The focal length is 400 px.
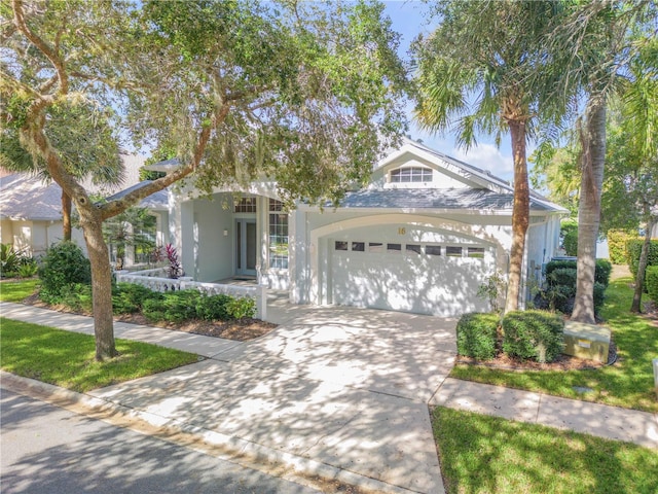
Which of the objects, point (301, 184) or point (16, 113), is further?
point (301, 184)

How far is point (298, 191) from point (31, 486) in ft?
22.3

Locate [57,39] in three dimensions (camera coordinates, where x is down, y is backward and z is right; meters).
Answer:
(-3.41, -6.64, -4.47)

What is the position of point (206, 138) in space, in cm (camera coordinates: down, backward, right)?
(-210, -782, -238)

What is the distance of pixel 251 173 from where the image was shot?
9625 mm

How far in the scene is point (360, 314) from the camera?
11.5 metres

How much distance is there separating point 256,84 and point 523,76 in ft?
15.8

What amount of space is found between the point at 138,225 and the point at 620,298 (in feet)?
57.2

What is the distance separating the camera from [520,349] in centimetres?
744

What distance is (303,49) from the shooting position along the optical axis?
23.1ft

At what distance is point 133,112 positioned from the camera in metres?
8.99

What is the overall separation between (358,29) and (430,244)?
238 inches

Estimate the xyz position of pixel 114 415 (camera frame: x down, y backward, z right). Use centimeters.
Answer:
(248, -596, -316)

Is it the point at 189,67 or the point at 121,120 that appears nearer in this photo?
the point at 189,67

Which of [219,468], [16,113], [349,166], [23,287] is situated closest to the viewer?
[219,468]

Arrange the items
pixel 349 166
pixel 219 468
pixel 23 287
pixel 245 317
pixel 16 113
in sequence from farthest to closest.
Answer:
1. pixel 23 287
2. pixel 245 317
3. pixel 349 166
4. pixel 16 113
5. pixel 219 468

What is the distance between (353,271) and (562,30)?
7.76 meters

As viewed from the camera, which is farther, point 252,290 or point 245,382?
point 252,290

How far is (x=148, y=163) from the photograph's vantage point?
47.9 ft

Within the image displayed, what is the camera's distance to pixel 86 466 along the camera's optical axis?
15.3ft

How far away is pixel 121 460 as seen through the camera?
482 cm

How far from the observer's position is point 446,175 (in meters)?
12.0

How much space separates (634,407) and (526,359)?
1889mm
